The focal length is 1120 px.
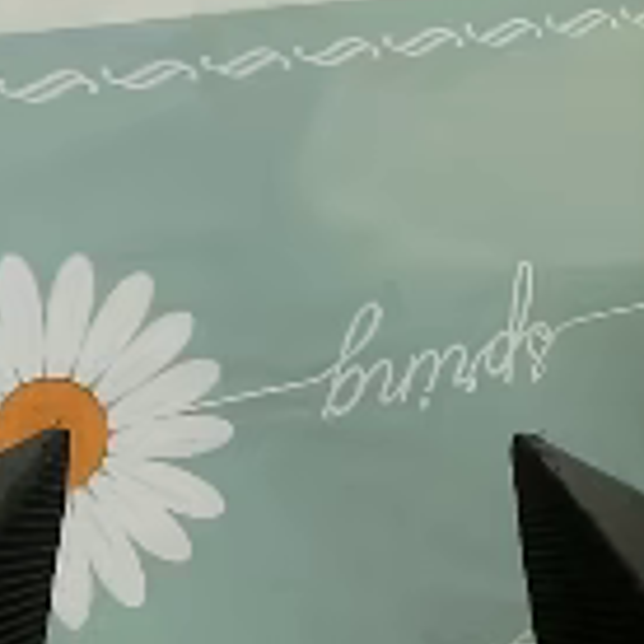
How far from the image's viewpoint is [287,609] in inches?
14.95

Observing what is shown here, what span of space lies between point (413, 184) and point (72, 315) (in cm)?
13.1

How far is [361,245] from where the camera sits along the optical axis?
397mm

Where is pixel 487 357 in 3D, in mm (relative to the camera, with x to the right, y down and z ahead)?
(61, 13, 412)

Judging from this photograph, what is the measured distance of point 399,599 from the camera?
39.4 cm

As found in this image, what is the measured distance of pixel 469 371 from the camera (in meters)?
0.409

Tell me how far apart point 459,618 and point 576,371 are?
10.1 centimetres

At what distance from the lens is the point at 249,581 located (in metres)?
0.376

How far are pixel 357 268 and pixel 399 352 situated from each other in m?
0.034

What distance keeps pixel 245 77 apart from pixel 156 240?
0.066m

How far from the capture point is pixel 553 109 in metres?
0.427

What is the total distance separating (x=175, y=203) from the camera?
1.226 ft

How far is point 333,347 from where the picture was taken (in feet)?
1.282

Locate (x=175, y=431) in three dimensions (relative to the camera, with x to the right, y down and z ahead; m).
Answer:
(-0.048, 0.036, 0.370)

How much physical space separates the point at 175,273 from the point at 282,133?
63 millimetres

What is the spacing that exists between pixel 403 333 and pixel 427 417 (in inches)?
1.23

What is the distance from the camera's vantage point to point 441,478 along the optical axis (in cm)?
40.2

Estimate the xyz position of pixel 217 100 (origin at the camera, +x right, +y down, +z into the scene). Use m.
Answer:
(-0.036, -0.076, 0.381)
